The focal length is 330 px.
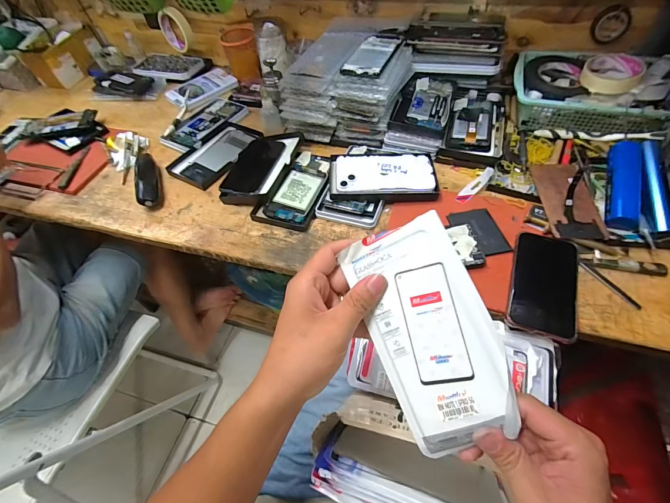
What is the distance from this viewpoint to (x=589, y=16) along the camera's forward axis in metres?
0.578

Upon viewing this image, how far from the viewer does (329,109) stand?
0.592 metres

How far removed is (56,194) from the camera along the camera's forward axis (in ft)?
1.996

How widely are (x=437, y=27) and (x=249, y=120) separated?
15.80 inches

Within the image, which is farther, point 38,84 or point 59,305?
point 38,84

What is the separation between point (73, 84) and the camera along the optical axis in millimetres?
840

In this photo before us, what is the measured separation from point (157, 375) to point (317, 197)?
0.916m

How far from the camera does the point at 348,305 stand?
272 millimetres

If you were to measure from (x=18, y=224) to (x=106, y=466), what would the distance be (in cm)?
80.5

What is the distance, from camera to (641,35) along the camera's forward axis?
1.868 ft

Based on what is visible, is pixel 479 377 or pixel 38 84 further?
pixel 38 84

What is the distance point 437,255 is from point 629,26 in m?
0.640

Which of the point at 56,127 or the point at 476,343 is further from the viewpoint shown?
the point at 56,127

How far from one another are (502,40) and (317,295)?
626mm

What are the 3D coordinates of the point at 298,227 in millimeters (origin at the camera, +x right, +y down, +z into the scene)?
(-58, -37, 525)

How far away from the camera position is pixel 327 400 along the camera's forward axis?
0.446 metres

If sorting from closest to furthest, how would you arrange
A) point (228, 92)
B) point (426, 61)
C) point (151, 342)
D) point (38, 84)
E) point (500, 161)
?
point (500, 161), point (426, 61), point (228, 92), point (38, 84), point (151, 342)

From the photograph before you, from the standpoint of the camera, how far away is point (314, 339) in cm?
25.4

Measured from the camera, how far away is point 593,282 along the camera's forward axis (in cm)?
43.0

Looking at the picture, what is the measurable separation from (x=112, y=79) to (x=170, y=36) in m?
0.173

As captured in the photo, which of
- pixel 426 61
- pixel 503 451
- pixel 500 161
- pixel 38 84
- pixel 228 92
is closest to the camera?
pixel 503 451

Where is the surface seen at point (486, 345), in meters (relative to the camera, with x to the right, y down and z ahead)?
(0.112, 0.070, 0.248)

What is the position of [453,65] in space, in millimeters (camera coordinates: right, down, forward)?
(225, -354, 636)
